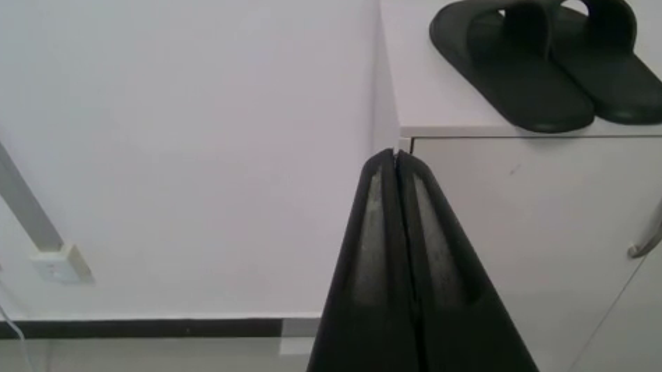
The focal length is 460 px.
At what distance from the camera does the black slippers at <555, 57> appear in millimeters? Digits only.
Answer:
399
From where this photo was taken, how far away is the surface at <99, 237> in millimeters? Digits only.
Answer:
858
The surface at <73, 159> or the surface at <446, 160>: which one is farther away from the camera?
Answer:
surface at <73, 159>
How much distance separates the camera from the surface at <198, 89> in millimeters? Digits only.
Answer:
662
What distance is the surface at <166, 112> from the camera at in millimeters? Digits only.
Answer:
685
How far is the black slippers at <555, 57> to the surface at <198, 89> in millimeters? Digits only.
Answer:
475
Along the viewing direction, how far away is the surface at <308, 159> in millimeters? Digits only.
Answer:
737
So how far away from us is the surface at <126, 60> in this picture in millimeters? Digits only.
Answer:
634
